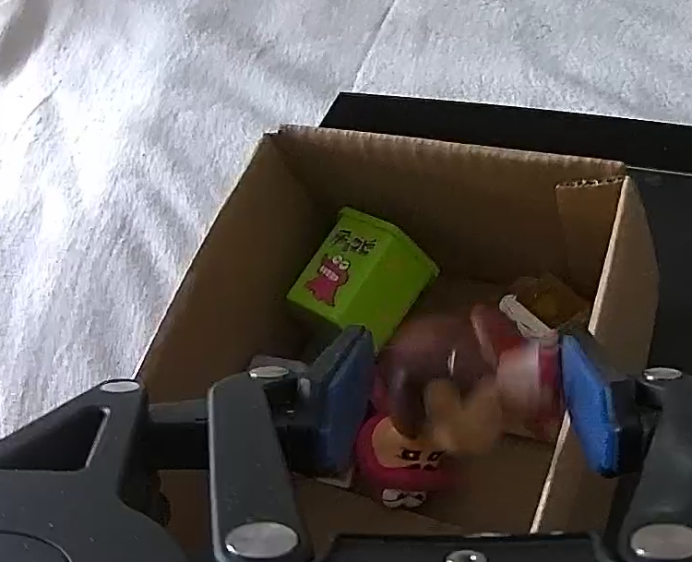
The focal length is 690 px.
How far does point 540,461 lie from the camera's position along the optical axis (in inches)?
10.42

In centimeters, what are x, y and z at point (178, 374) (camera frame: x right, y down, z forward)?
(-6.5, 3.7, 26.0)

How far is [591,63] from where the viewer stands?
37.7 centimetres

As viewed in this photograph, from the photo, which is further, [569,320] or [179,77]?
[179,77]

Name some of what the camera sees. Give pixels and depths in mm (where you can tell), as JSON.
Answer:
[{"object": "box", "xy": [224, 252], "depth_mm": 272}, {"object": "brown-haired doll", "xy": [457, 380]}]

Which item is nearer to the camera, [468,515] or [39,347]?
[468,515]

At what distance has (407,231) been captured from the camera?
0.298 m

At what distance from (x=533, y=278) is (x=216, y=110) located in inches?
11.03

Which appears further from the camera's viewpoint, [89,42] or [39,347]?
[89,42]

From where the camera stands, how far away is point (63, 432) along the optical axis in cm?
8.7

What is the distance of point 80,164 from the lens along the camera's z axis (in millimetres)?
498

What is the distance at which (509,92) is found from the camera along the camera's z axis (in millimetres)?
387

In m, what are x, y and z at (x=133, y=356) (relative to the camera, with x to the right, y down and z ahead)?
(-0.122, 0.045, 0.378)

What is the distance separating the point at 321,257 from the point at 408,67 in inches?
7.65

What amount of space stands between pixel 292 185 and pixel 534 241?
4.20 inches

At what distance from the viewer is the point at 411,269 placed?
0.290 m

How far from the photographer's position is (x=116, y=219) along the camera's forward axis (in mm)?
441
